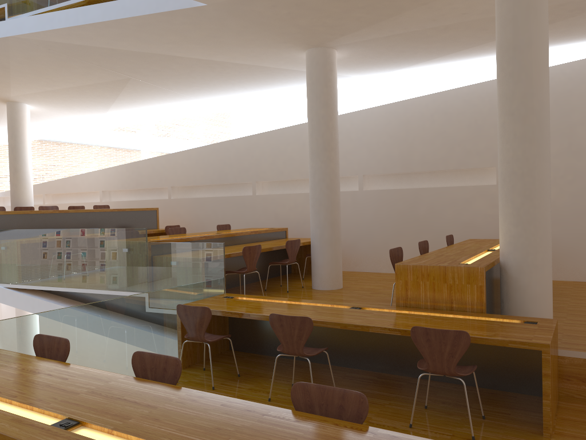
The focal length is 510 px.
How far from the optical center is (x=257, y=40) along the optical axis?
6.60 m

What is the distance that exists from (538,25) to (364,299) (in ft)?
11.1

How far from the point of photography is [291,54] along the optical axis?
283 inches

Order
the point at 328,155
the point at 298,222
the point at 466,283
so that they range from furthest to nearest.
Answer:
the point at 298,222
the point at 328,155
the point at 466,283

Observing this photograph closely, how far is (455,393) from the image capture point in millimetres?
4033

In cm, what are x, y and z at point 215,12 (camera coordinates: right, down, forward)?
(-86, -230, 562)

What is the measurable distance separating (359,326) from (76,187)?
34.2 ft

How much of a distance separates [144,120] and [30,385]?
30.6 feet

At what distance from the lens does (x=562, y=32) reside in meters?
6.30

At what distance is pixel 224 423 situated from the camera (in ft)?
7.11

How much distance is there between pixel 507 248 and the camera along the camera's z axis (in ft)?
14.7

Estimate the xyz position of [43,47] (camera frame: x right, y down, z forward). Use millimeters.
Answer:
(-3534, -2447, 7197)

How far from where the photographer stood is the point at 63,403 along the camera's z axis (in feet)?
8.00

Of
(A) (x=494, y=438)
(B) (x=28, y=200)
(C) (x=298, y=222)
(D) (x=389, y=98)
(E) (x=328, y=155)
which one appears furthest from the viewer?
(B) (x=28, y=200)

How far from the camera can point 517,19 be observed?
4.33 m

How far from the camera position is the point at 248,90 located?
9220mm

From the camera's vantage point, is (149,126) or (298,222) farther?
(149,126)

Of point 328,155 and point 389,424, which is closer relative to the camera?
point 389,424

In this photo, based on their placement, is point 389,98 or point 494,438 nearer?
point 494,438

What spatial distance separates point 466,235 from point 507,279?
3343 millimetres

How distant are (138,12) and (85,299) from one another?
12.2 ft

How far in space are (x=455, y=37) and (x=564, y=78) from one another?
1.82 m

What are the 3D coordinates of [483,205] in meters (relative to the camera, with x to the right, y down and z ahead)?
(2.85, -0.21, 7.60)
